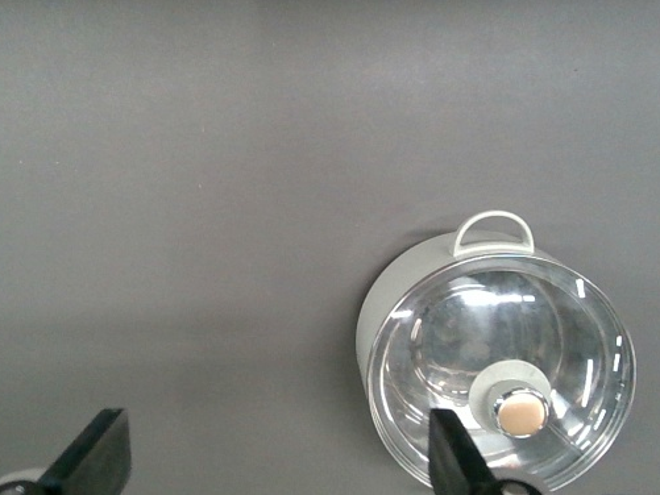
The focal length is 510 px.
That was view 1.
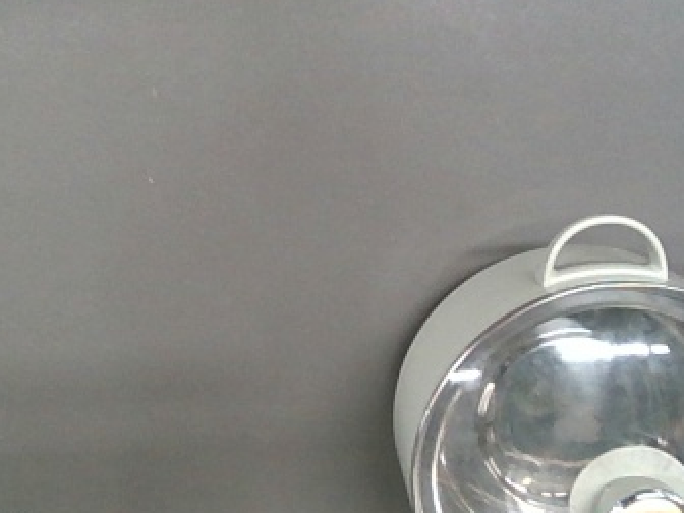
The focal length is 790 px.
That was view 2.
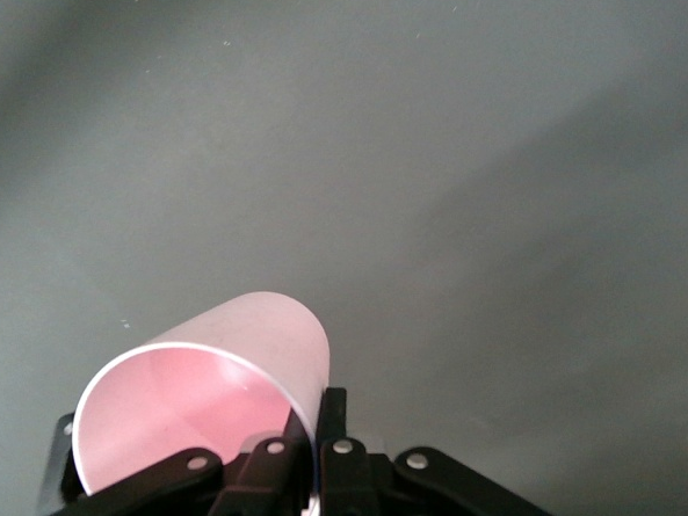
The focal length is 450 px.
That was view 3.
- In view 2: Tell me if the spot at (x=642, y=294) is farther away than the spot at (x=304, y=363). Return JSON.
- {"result": false}
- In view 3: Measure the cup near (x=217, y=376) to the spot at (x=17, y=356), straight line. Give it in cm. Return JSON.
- {"result_cm": 70.1}
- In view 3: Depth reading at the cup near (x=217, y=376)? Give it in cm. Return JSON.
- {"result_cm": 19.6}
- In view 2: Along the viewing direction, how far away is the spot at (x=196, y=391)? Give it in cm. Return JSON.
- {"result_cm": 59.4}
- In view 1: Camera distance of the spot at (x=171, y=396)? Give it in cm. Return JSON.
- {"result_cm": 60.8}
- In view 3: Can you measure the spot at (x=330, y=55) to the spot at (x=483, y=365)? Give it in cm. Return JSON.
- {"result_cm": 43.7}
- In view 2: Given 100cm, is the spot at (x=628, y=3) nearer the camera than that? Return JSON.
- {"result": true}
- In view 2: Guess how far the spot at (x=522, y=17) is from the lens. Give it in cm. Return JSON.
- {"result_cm": 55.3}
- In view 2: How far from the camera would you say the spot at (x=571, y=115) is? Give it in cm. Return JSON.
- {"result_cm": 56.4}
